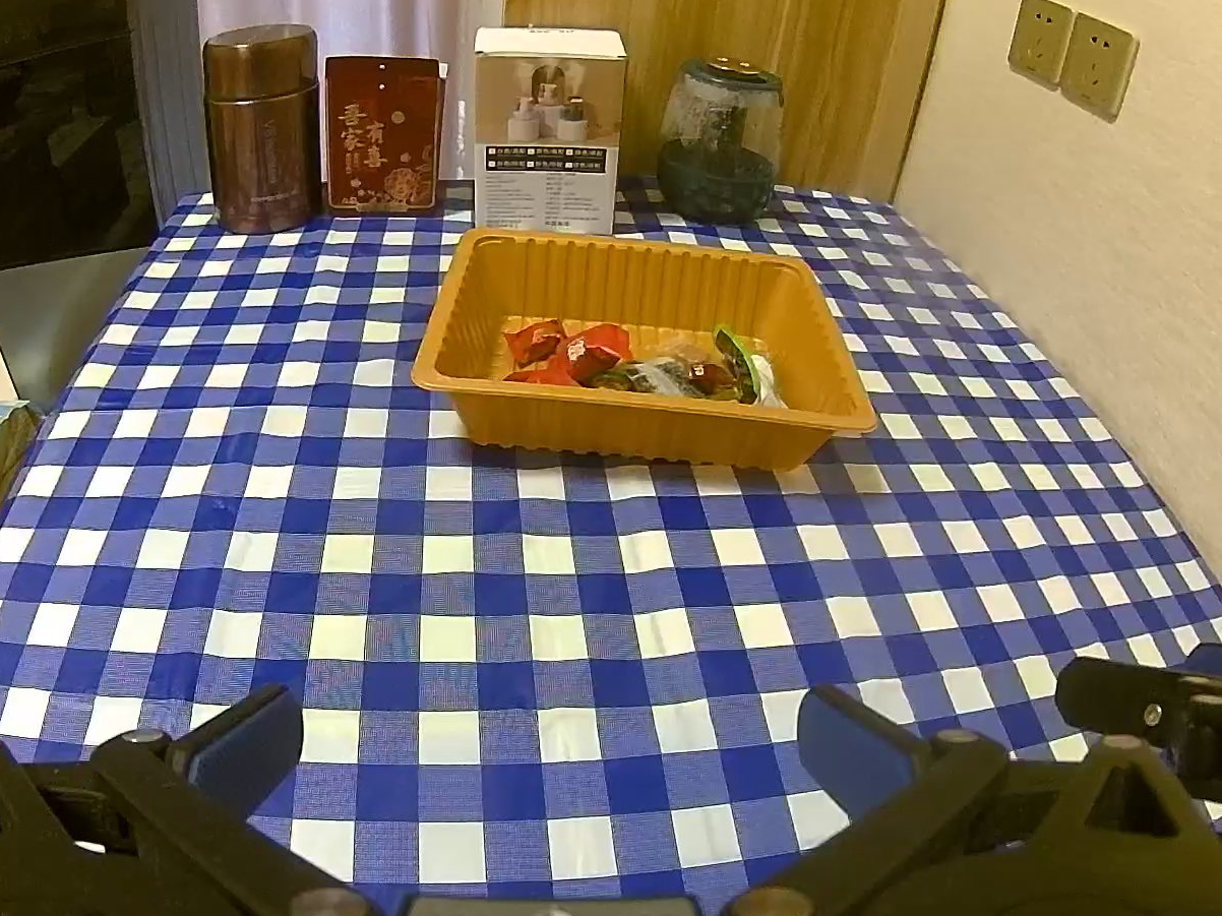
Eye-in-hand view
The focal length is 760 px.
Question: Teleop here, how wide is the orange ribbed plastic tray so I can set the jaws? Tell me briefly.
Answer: 27.3 centimeters

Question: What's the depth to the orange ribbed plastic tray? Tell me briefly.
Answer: Around 57.1 centimeters.

